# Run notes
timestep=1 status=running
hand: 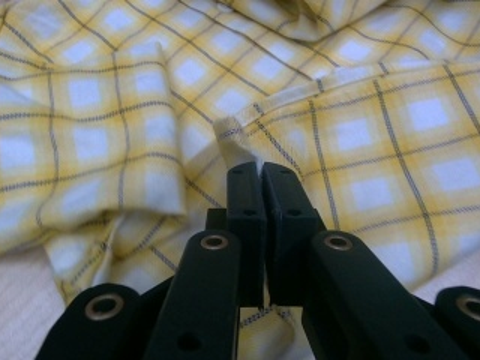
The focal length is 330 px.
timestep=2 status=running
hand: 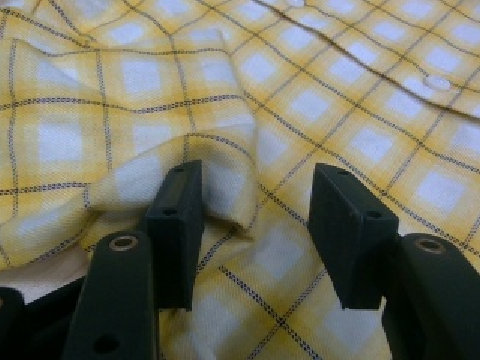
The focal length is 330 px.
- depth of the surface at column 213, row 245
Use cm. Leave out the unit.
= 9.1
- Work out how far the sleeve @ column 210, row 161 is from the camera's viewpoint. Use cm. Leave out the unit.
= 9.4
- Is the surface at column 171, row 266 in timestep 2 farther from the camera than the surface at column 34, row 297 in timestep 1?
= no
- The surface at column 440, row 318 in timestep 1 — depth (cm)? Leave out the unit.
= 5.7
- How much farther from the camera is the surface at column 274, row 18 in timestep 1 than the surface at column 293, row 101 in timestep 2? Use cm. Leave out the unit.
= 4.3
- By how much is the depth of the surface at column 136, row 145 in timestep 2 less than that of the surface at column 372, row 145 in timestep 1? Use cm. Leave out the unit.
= 2.0
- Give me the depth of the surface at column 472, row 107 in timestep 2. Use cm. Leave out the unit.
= 13.8
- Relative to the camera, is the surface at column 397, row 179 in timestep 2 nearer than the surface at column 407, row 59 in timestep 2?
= yes
